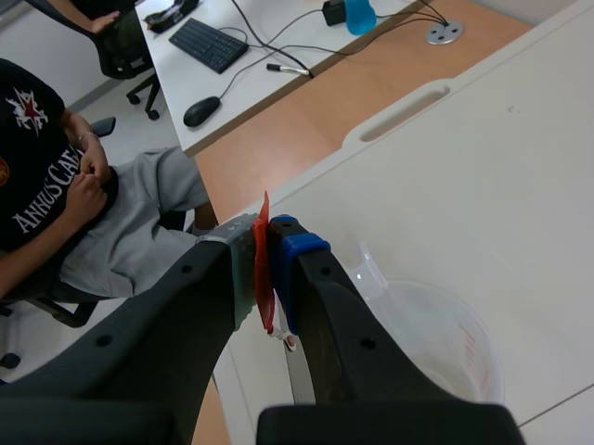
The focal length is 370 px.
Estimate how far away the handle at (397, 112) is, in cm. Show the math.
Real span ≈ 13.4 cm
Endpoints: (343, 147), (452, 79)
Span in pixels = sqrt((452 - 343)^2 + (147 - 79)^2) = 128 px
Depth = focal length * real span / span in pixels = 370 * 13.4 / 128 = 38.7 cm
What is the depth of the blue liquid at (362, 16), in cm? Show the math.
Real span ≈ 6.7 cm
Endpoints: (347, 18), (375, 15)
Span in pixels = sqrt((375 - 347)^2 + (18 - 15)^2) = 28 px
Depth = focal length * real span / span in pixels = 370 * 6.7 / 28 = 88.5 cm
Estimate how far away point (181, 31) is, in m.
1.23
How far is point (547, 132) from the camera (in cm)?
30.2
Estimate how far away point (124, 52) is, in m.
2.21
